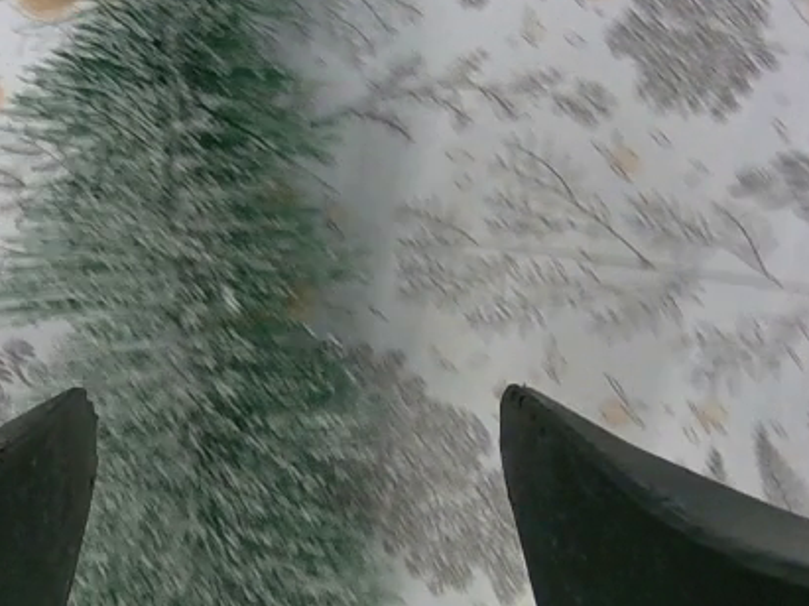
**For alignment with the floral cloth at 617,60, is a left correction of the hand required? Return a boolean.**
false

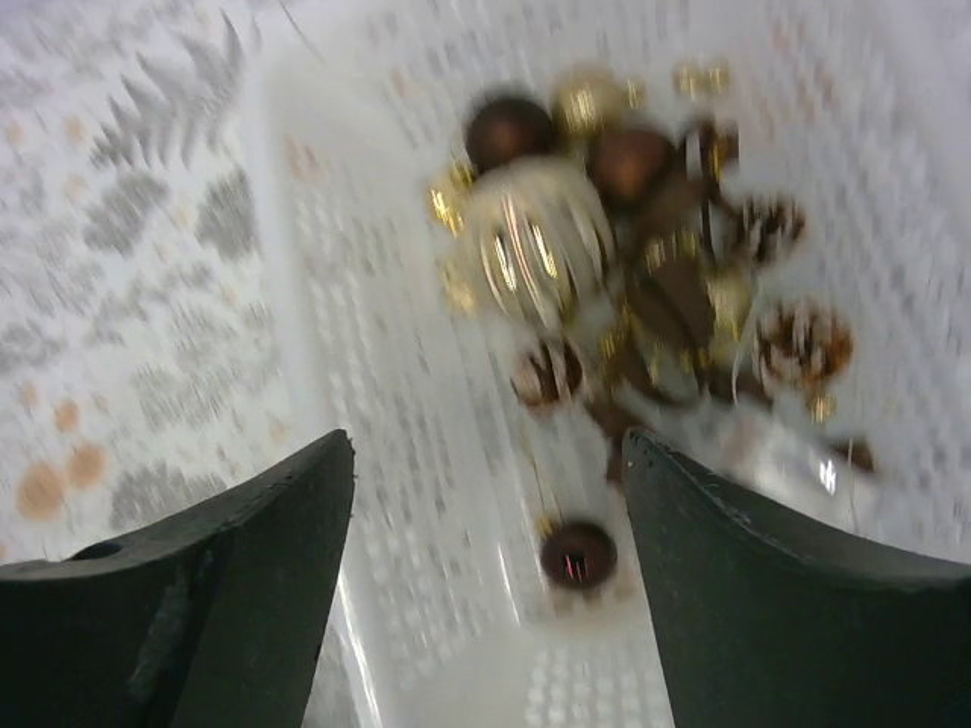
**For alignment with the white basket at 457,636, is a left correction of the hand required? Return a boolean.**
true

